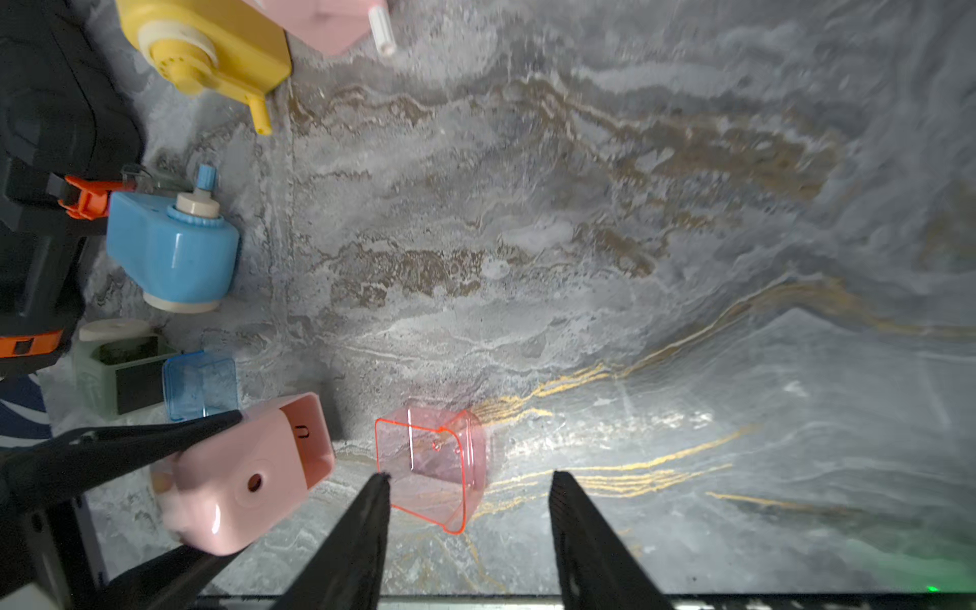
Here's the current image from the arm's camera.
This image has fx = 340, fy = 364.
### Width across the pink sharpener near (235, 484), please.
53mm

